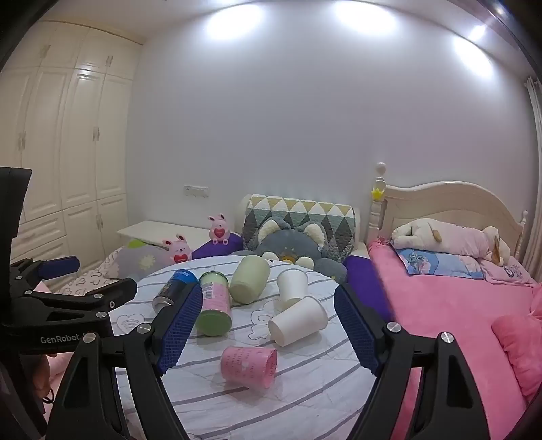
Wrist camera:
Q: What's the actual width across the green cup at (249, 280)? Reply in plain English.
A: The green cup at (249, 280) measures 7.3 centimetres across.
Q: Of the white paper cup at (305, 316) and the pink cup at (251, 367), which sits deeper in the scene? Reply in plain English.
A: Checking the white paper cup at (305, 316) against the pink cup at (251, 367), the farther from the camera turns out to be the white paper cup.
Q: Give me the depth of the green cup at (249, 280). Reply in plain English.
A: The depth of the green cup at (249, 280) is 43.3 centimetres.
